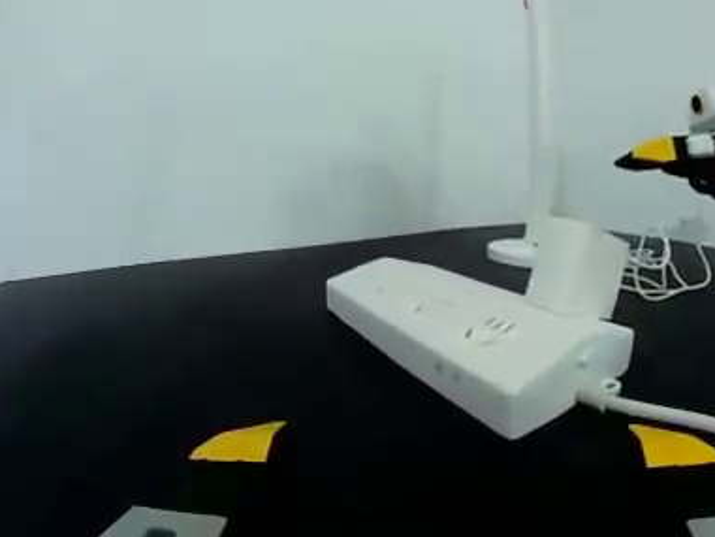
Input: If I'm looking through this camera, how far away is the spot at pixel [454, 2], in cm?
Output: 67.3
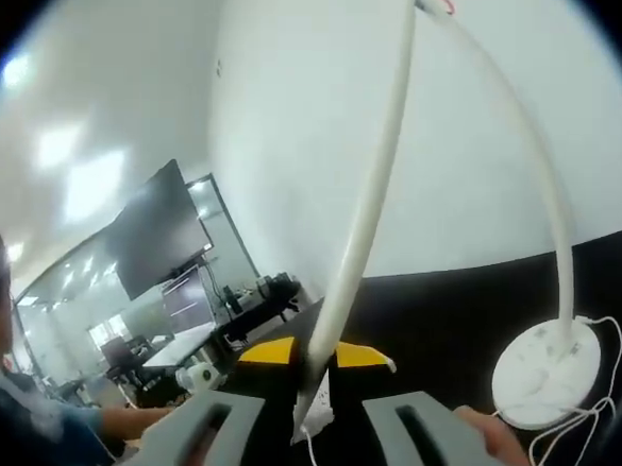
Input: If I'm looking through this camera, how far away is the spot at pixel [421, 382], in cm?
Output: 23.0
